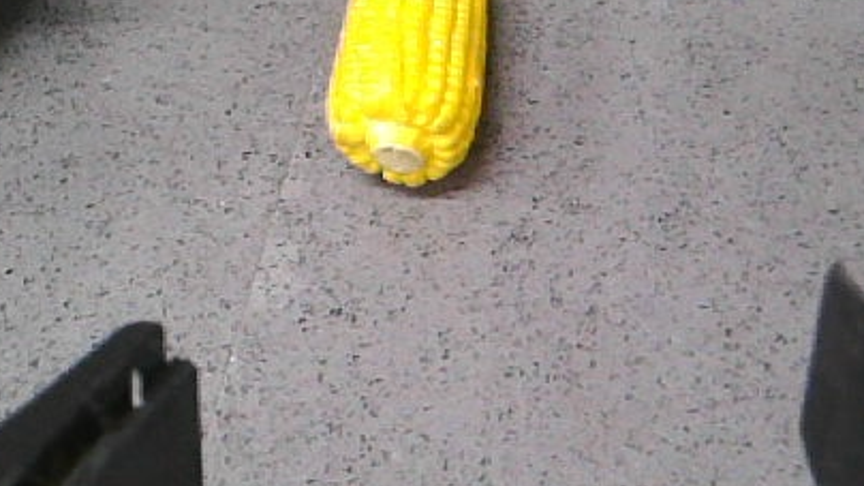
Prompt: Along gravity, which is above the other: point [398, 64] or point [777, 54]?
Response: point [398, 64]

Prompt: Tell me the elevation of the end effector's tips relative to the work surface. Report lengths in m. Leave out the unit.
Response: 0.183

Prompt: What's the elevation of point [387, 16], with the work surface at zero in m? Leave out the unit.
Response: 0.047

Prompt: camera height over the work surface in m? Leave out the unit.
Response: 0.290

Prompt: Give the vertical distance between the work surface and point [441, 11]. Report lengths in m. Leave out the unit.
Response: 0.043

